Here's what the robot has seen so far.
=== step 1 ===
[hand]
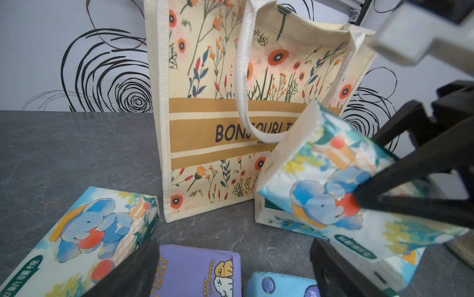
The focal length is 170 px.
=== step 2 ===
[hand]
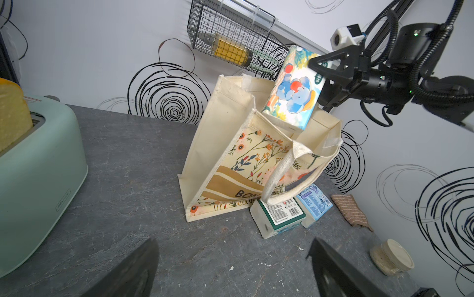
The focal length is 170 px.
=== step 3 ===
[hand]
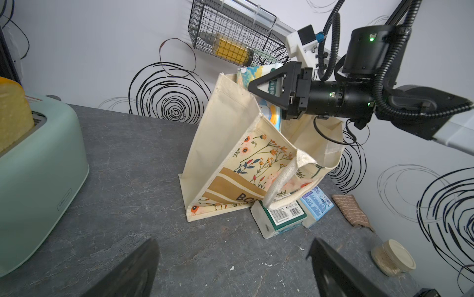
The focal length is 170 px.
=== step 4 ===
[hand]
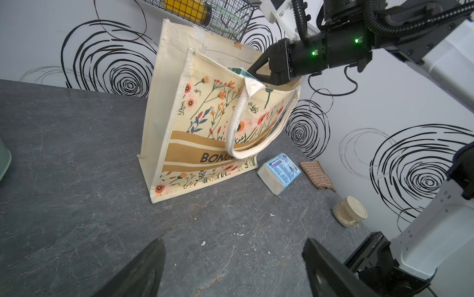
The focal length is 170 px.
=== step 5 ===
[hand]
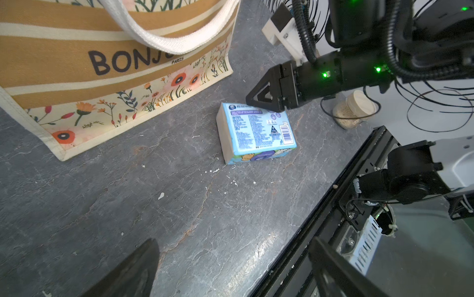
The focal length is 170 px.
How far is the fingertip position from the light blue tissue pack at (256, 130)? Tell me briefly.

I estimate 22.2 cm.

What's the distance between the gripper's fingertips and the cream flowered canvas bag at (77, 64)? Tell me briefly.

20.9 cm in a straight line.

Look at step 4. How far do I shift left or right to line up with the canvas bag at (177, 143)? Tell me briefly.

Roughly 10.3 cm left.

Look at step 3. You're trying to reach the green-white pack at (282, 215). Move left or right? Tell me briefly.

I'm going with right.

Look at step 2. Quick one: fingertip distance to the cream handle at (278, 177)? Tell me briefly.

I estimate 24.3 cm.

